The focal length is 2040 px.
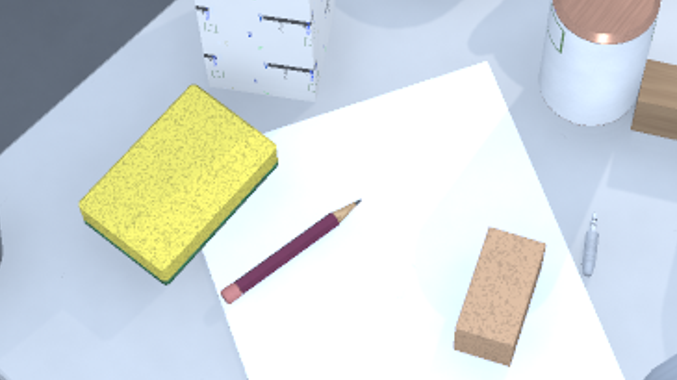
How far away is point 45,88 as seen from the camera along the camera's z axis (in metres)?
2.259

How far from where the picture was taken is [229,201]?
4.189 ft

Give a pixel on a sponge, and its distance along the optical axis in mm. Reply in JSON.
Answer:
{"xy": [178, 184], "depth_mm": 1278}

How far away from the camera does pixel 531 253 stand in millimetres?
1243

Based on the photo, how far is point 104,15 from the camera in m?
2.294

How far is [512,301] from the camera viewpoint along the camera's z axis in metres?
1.230
